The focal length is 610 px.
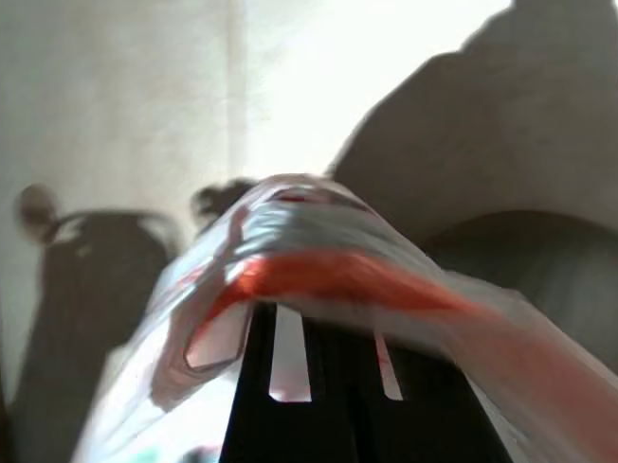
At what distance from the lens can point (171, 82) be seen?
0.470 metres

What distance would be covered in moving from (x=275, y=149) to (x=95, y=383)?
32.2 cm

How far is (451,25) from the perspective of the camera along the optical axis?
37.3 cm

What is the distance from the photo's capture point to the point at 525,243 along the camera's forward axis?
39.2cm

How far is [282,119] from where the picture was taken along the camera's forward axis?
1.436 feet

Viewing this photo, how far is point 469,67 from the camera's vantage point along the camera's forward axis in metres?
0.376

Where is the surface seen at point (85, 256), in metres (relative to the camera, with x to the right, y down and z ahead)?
(-0.208, 0.023, 0.557)

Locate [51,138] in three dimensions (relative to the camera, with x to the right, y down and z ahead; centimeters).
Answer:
(-23.2, -8.3, 53.8)

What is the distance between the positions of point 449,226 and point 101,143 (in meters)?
0.299

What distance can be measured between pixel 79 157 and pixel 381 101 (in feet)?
0.920

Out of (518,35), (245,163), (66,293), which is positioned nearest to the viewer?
(518,35)

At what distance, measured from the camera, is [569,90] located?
35.8 cm

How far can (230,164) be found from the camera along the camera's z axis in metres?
0.466

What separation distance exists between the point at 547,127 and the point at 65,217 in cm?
41.2

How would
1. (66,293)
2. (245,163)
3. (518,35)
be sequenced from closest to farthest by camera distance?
(518,35) → (245,163) → (66,293)

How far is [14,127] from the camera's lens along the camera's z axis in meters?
0.552

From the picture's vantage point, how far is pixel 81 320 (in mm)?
582

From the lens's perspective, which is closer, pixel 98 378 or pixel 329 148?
pixel 329 148

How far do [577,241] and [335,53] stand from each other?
19.4 cm

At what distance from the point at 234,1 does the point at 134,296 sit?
0.893 ft

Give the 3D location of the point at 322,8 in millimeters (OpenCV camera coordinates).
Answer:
(8, -146, 401)

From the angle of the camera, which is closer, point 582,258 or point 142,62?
point 582,258

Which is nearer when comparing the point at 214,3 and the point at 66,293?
the point at 214,3
